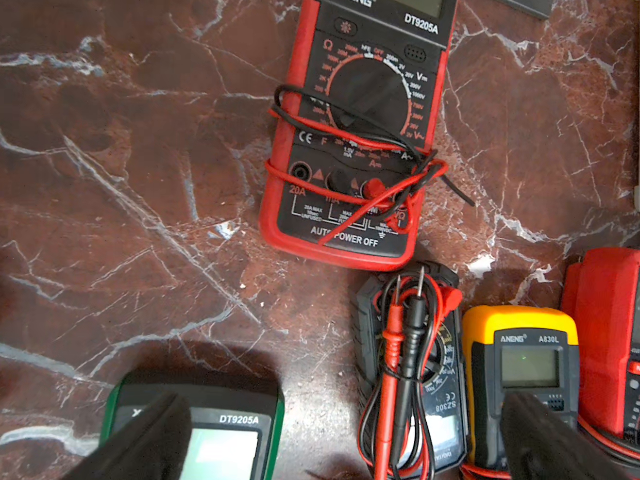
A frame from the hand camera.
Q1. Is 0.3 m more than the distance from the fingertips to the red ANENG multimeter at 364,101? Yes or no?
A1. yes

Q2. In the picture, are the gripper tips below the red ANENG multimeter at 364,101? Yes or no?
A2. yes

